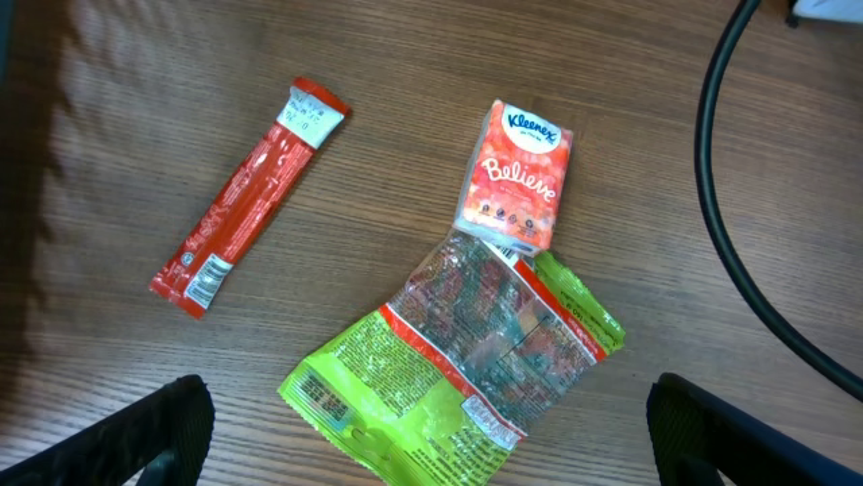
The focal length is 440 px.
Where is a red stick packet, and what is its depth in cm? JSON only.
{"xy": [190, 277], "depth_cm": 25.0}
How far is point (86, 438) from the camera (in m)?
0.066
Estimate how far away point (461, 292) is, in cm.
25.6
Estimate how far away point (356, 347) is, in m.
0.261
